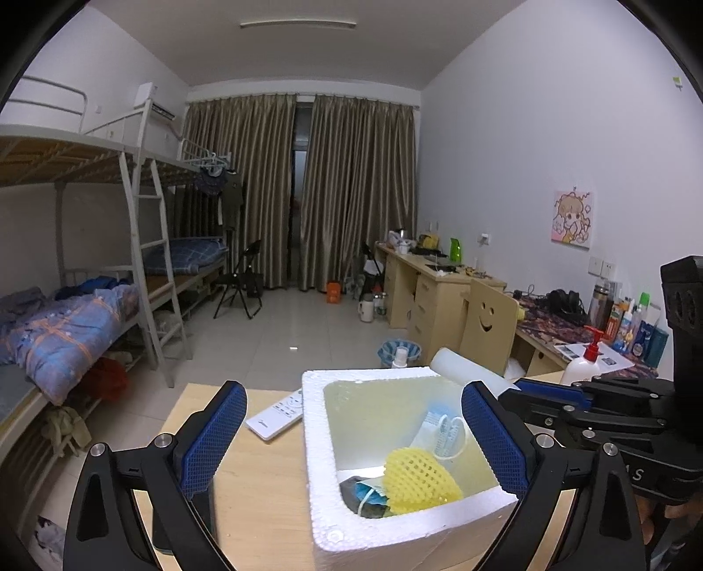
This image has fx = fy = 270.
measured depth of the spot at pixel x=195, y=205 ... 300.0cm
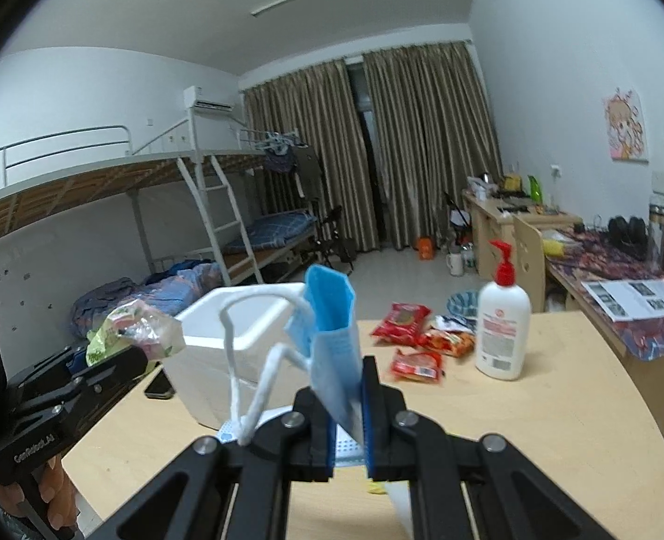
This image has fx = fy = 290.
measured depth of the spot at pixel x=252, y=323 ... 44.5cm
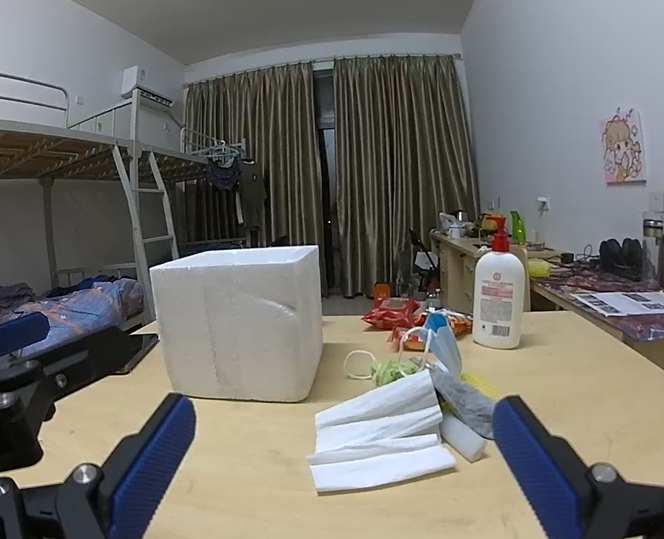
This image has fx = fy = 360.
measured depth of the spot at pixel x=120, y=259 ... 288.6cm
